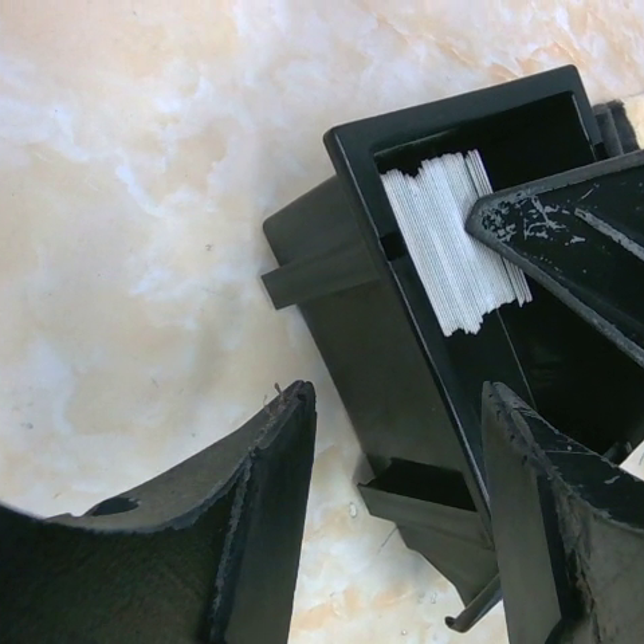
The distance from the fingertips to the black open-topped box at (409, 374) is 2.9 cm.
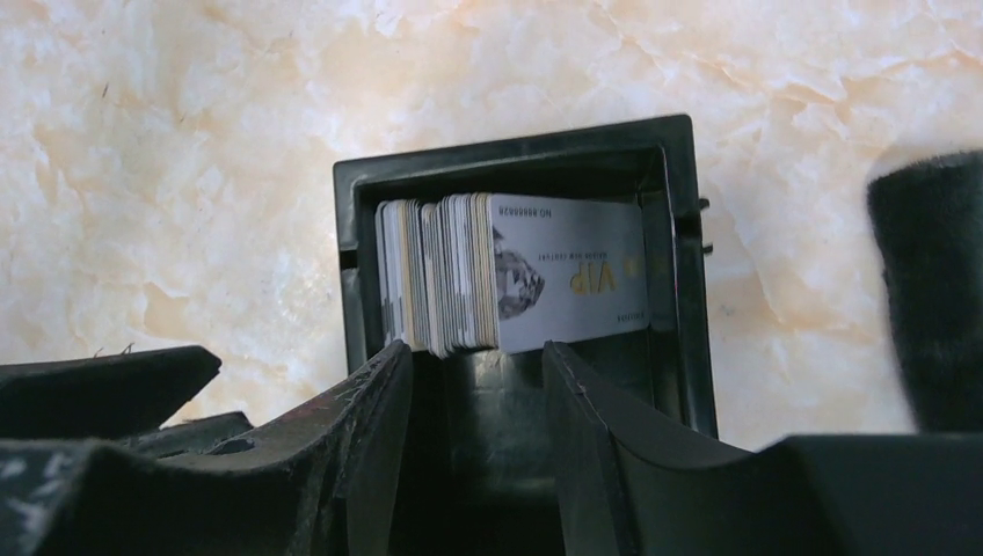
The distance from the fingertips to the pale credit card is 6.2 cm.
